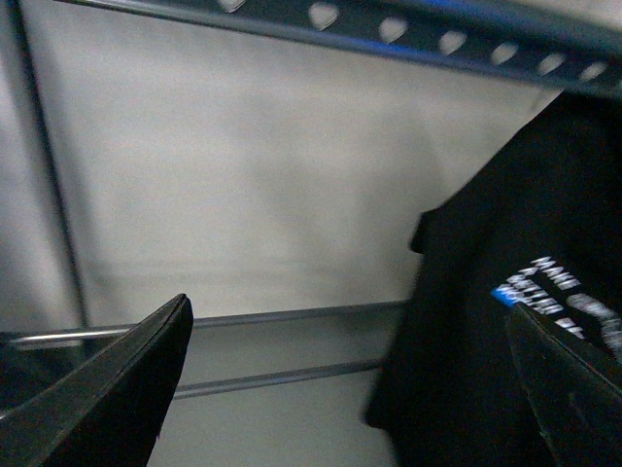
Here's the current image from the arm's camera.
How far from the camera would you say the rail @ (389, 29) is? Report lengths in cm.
28.2
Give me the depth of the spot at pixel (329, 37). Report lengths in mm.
282
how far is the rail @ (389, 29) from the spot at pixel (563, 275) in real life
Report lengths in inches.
13.8
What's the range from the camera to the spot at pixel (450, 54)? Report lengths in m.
0.308
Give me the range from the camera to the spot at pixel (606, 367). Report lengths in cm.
7.5
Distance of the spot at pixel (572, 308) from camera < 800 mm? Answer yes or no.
Yes
